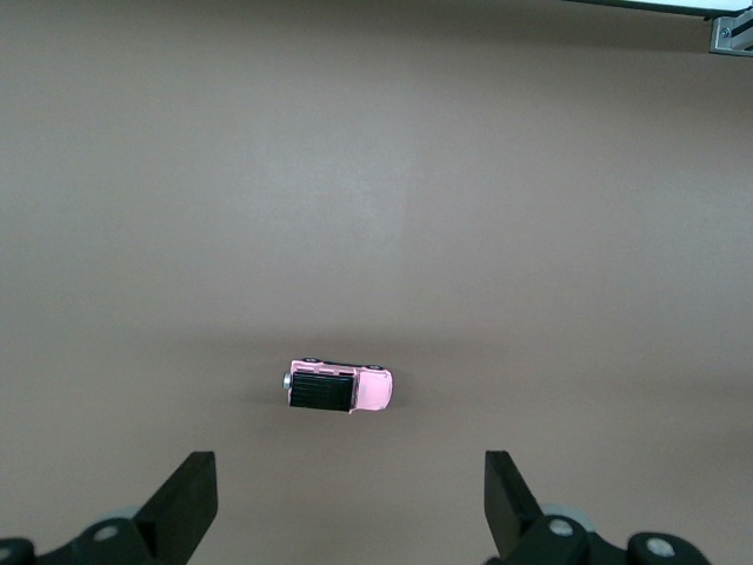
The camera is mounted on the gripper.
<question>is the pink jeep toy at pixel (325,385) over 9 cm wide
Answer yes or no.</question>
<answer>No.</answer>
<question>Please tell me how long the pink jeep toy at pixel (325,385) is.</question>
<answer>12.9 cm.</answer>
<question>Estimate the distance from the camera to the pink jeep toy at pixel (325,385).</question>
<answer>53.0 cm.</answer>
